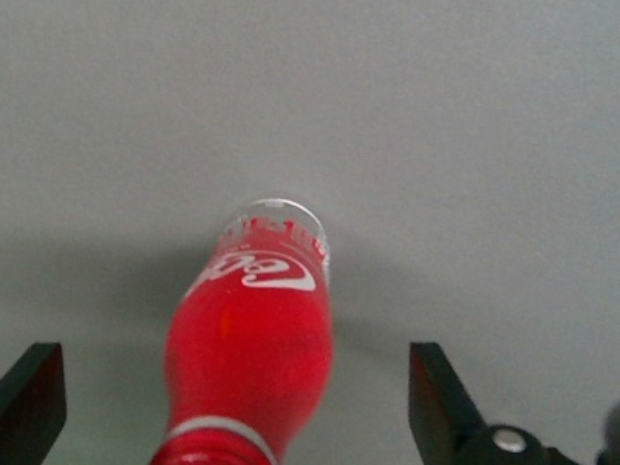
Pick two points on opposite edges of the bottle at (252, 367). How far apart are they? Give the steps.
True size ≈ 4.2 cm
Endpoints: (166, 351), (326, 382)
Size in pixels = √((326 − 166)² + (382 − 351)²) = 163 px
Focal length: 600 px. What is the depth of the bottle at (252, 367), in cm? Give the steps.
Depth = focal length × true size / size in pixels = 600 × 4.2 / 163 = 15.5 cm
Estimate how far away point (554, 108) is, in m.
0.27
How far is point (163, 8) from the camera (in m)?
0.28
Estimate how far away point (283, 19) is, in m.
0.28
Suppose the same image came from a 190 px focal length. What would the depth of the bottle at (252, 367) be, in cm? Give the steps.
Depth = focal length × true size / size in pixels = 190 × 4.2 / 163 = 4.9 cm
